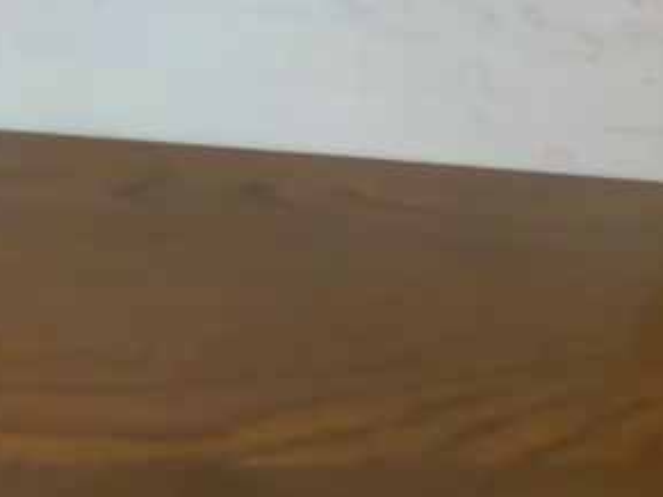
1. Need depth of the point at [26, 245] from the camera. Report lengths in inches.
17.0 inches.
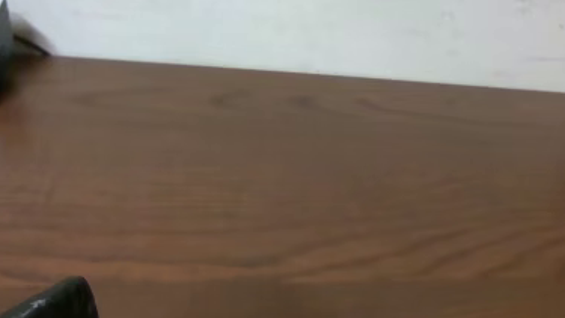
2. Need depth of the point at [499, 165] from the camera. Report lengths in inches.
18.1 inches.
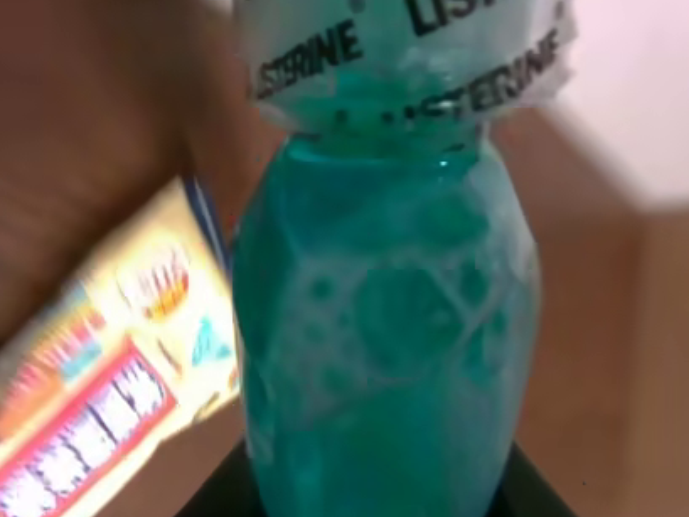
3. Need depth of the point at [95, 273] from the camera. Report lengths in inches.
10.8 inches.
